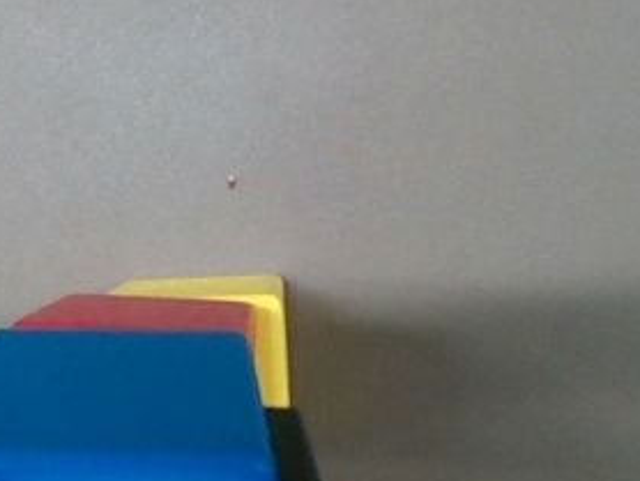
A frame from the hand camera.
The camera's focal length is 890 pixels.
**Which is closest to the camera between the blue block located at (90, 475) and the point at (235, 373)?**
The blue block located at (90, 475)

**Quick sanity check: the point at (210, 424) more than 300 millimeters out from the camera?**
No

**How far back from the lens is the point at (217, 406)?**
14 centimeters

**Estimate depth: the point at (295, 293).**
28 centimeters

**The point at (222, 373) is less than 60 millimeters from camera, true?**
No

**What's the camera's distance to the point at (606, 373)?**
28 centimeters

